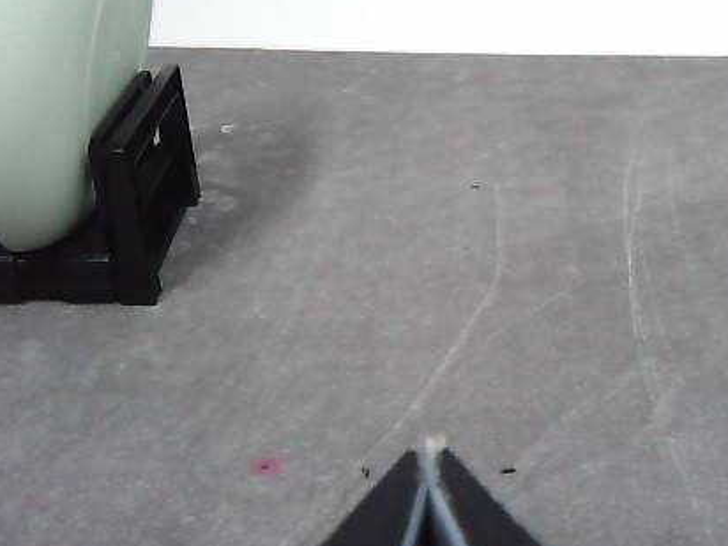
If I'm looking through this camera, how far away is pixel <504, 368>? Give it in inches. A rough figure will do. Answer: 13 inches.
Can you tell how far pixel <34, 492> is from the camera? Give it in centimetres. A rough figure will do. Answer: 29 centimetres.
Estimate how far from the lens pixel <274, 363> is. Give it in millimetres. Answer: 347 millimetres.
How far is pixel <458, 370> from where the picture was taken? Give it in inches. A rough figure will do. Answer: 13 inches.
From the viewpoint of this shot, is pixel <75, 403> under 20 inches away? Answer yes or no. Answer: Yes.
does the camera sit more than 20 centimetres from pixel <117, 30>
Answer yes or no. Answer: Yes.
